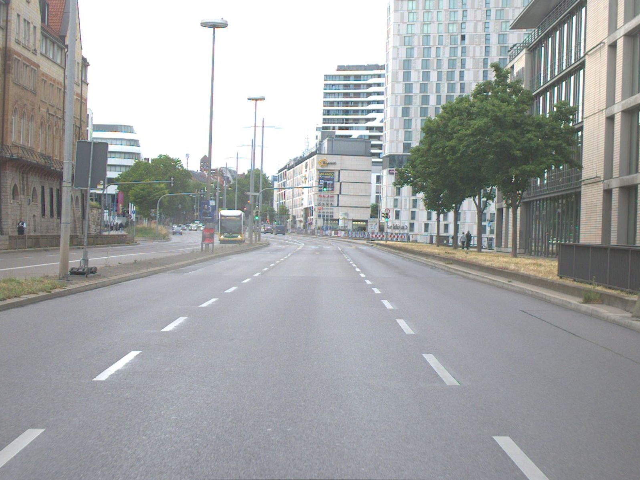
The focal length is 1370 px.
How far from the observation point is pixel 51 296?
26.3 m

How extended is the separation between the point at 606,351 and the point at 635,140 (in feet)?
169

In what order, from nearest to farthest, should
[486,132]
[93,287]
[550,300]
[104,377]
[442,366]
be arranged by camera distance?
[104,377] < [442,366] < [550,300] < [93,287] < [486,132]

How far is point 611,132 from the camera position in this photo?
71527mm

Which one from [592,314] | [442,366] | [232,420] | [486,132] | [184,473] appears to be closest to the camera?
[184,473]

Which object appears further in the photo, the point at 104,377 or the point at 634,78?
the point at 634,78

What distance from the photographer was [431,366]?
14.7m

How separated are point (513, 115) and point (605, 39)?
13966 millimetres

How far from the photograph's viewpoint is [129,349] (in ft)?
53.3

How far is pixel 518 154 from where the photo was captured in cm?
6462

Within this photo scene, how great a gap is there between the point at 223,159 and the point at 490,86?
17.4m

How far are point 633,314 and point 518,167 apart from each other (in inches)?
1727

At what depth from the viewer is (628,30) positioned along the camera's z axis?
6988 centimetres

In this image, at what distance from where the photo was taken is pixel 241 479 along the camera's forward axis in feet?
26.5

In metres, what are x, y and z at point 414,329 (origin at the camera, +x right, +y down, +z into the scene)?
(1.34, 1.27, 19.46)

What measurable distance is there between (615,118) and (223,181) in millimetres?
20722

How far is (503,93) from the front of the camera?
2592 inches

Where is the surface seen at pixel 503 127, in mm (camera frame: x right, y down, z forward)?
(8493, -5169, 63624)

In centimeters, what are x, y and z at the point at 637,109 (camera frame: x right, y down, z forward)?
(1529, -625, 6611)

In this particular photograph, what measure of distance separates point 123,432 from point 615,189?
62574 mm

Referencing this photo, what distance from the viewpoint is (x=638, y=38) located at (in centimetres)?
6613

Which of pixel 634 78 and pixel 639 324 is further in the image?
pixel 634 78

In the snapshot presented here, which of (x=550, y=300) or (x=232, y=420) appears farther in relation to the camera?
(x=550, y=300)
